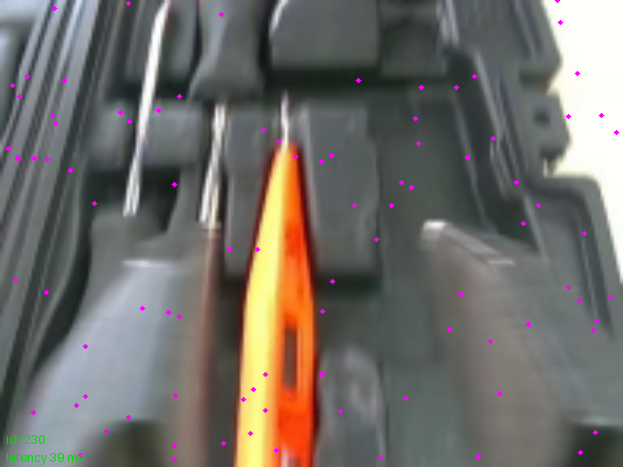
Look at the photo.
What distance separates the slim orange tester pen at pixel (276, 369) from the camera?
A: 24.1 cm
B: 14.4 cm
B
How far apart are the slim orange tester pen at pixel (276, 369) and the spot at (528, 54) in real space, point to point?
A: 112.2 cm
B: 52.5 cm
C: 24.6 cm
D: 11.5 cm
D
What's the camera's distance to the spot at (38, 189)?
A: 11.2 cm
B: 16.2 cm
B
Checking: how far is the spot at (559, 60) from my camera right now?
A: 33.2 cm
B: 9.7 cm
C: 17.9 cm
C
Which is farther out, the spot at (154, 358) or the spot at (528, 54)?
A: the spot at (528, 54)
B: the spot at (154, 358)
A
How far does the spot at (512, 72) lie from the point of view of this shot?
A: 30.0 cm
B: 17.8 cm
B
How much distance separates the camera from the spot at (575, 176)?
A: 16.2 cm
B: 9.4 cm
A
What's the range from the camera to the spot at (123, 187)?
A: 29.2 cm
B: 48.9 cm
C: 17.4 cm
C
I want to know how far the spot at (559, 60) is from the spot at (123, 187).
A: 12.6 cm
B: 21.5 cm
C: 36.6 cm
A
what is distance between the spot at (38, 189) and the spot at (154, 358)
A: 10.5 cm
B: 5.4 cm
A
